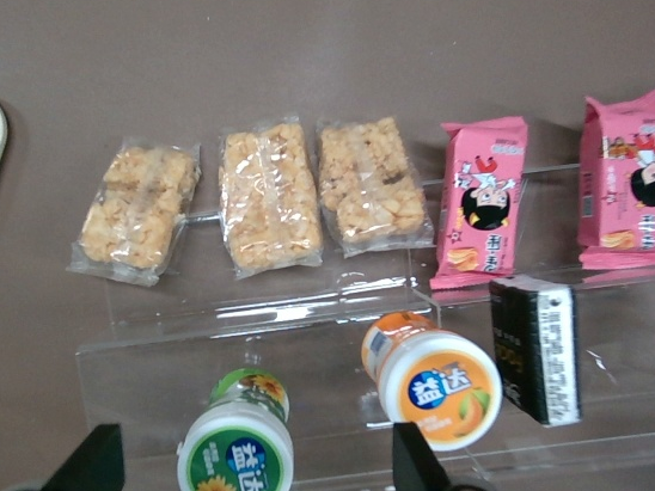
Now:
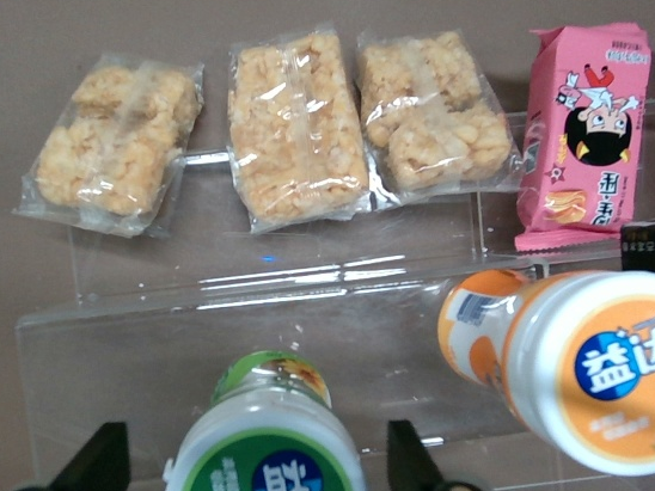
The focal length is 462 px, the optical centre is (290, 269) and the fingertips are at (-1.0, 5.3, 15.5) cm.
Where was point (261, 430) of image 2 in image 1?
[230, 427]
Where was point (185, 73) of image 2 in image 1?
[186, 153]
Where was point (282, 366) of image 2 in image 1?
[254, 380]
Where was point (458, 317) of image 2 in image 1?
[370, 347]
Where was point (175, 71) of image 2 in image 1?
[178, 153]
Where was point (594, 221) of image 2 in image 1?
[484, 269]
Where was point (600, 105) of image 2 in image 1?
[487, 186]
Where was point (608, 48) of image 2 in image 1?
[493, 144]
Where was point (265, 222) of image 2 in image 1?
[247, 271]
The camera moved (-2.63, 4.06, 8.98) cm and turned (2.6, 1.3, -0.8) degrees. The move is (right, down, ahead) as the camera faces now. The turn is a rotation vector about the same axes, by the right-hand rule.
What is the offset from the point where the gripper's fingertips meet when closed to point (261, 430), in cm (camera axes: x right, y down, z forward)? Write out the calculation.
Same point in image 1: (230, 427)
Lens distortion: small
Corrected for the turn = (230, 427) rotated by (-2.6, -1.3, 0.8) degrees = (216, 450)
Disparity in x = 216 - 261 = -45 px
Pixels from centre = 216 - 290 = -74 px
Depth = (focal length * move right - pixels from centre * move ahead) / disparity = (462 * (-2.63) - (-74) * 8.98) / (-45) = (-1215.06 - (-664.52)) / (-45) = -550.54 / (-45) = 12.2 cm
Right of the camera = (x - centre x) * depth / focal length = (261 - 290) * 12.2 / 462 = -0.8 cm
Down from the camera = (y - centre y) * depth / focal length = (430 - 269) * 12.2 / 462 = 4.3 cm
From the fingertips = (right, down, depth) - fingertips = (-0.8, 4.3, 12.2) - (-1.0, 5.3, 15.5) = (0.2, -1.0, -3.3) cm
Between the fingers? maybe
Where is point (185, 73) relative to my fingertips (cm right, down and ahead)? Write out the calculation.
Same point in image 1: (186, 153)
Lens distortion: small
Corrected for the turn = (186, 153) rotated by (-2.6, -1.3, 0.8) degrees = (178, 173)
Disparity in y = 173 - 73 = 100 px
Pixels from centre = 173 - 269 = -96 px
Depth = (focal length * move down - pixels from centre * move ahead) / disparity = (462 * 4.06 - (-96) * 8.98) / 100 = (1875.72 - (-862.08)) / 100 = 2737.8 / 100 = 27.4 cm
Right of the camera = (x - centre x) * depth / focal length = (185 - 290) * 27.4 / 462 = -6.2 cm
Down from the camera = (y - centre y) * depth / focal length = (73 - 269) * 27.4 / 462 = -11.6 cm
From the fingertips = (right, down, depth) - fingertips = (-6.2, -11.6, 27.4) - (-1.0, 5.3, 15.5) = (-5.2, -16.9, 11.9) cm
Between the fingers? no
